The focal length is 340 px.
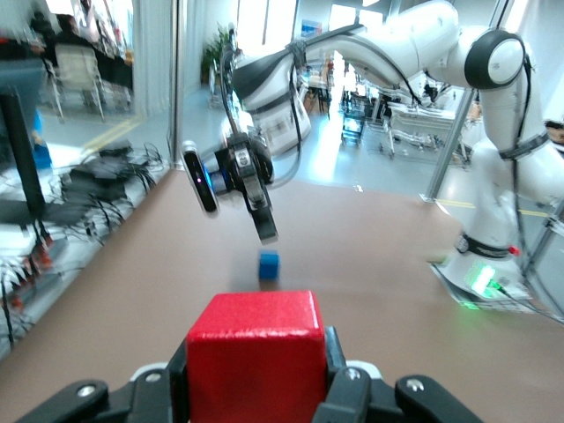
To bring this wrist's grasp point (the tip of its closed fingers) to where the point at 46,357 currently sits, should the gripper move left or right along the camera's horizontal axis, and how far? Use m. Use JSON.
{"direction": "left", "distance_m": 0.395}

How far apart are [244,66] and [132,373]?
543 mm

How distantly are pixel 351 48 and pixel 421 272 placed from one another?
701 millimetres

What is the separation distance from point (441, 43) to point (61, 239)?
3.146 feet

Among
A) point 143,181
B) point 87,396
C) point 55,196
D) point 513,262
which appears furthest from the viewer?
point 143,181

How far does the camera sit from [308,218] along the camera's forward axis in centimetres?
124.7

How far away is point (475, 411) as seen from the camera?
2.007 ft

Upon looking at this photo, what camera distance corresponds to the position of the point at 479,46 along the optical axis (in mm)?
612

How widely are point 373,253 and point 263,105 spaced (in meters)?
0.67

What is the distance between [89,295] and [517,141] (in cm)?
98.4

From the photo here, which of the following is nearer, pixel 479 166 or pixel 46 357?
pixel 46 357

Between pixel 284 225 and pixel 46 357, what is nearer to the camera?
pixel 46 357

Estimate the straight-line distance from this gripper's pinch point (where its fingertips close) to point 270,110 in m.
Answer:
0.47

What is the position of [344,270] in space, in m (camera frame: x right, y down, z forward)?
(0.167, 0.154, 0.962)

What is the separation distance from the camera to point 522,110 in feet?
2.30

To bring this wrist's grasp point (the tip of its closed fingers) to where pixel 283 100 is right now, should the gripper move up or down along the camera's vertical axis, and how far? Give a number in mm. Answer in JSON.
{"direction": "up", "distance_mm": 253}

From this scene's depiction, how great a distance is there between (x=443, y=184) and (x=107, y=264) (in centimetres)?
152.9

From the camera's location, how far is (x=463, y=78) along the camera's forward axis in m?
0.66

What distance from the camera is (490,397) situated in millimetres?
643

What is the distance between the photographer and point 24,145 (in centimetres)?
90.3

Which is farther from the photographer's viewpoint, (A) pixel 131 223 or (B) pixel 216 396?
(A) pixel 131 223

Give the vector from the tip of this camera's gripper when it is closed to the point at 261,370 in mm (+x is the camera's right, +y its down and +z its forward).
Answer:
(2, -8, -45)

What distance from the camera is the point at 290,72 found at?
557 mm

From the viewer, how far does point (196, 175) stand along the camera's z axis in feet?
1.78

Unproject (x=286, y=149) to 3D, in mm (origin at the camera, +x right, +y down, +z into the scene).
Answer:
(4, -117, 604)

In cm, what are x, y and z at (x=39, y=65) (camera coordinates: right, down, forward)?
(-74.0, -45.2, 102.1)

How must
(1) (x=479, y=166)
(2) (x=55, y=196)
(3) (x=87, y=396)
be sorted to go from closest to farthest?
1. (3) (x=87, y=396)
2. (1) (x=479, y=166)
3. (2) (x=55, y=196)
